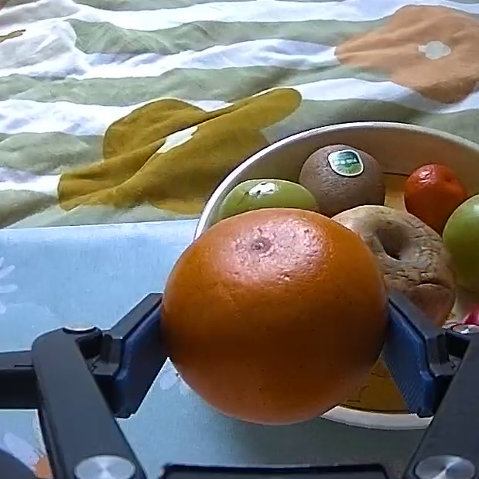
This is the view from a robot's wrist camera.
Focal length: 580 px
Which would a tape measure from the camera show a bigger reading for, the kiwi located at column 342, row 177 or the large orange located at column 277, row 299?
the kiwi
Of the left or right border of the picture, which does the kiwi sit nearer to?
right
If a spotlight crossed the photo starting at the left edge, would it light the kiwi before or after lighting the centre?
after
